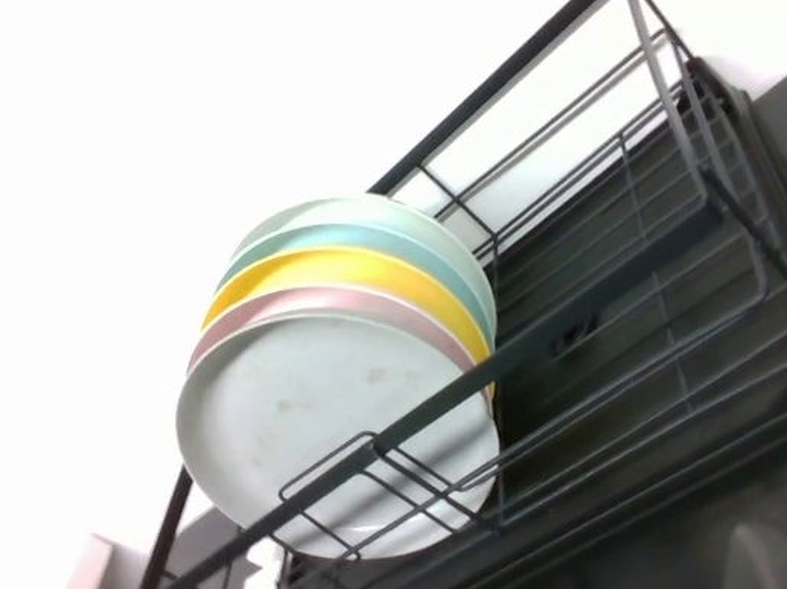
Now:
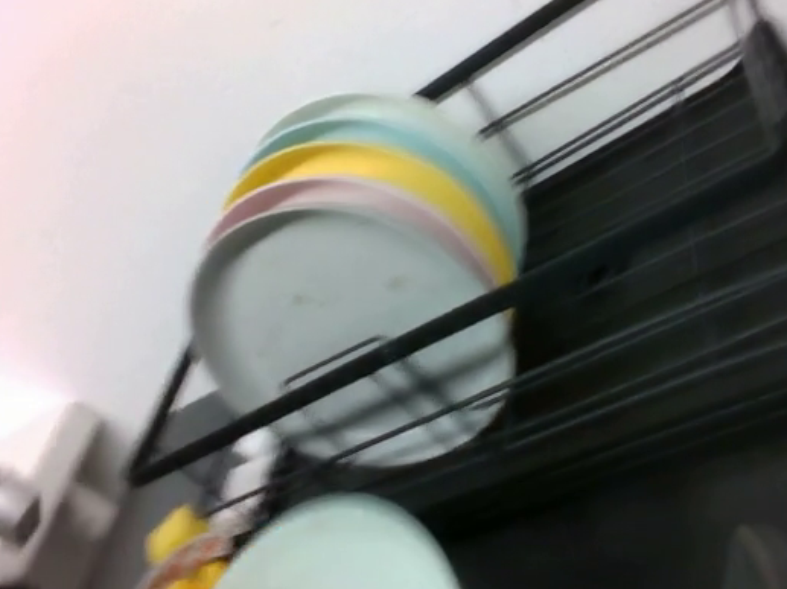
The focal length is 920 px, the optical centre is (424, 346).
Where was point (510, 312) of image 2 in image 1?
[490, 387]
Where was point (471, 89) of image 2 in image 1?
[426, 171]
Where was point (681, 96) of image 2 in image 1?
[627, 147]
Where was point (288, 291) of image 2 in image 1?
[272, 399]
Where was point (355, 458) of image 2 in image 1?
[363, 553]
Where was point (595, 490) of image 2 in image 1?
[602, 551]
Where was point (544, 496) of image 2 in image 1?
[553, 564]
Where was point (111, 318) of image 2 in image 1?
[110, 444]
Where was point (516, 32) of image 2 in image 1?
[457, 115]
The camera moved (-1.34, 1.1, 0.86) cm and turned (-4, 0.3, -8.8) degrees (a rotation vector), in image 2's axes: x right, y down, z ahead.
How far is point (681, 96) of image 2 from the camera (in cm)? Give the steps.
Same point in image 1: (627, 147)
Lens distortion: small
Corrected for the turn = (627, 147) rotated by (4, -0.3, 8.8) degrees = (659, 113)
Shift in x = 659 − 681 = -22 px
Pixels from centre = 659 − 424 = 235 px
Depth = (focal length × move right − pixels from centre × move ahead) ÷ shift = (920 × (-1.34) − 235 × 0.86) ÷ (-22) = (-1232.8 − 202.1) ÷ (-22) = -1434.9 ÷ (-22) = 65.2 cm
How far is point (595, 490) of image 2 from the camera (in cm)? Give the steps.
Same point in image 1: (602, 551)
Lens distortion: small
Corrected for the turn = (602, 551) rotated by (4, -0.3, 8.8) degrees = (567, 509)
Shift in x = 567 − 595 = -28 px
Pixels from centre = 567 − 424 = 143 px
Depth = (focal length × move right − pixels from centre × move ahead) ÷ shift = (920 × (-1.34) − 143 × 0.86) ÷ (-28) = (-1232.8 − 122.98) ÷ (-28) = -1355.78 ÷ (-28) = 48.4 cm
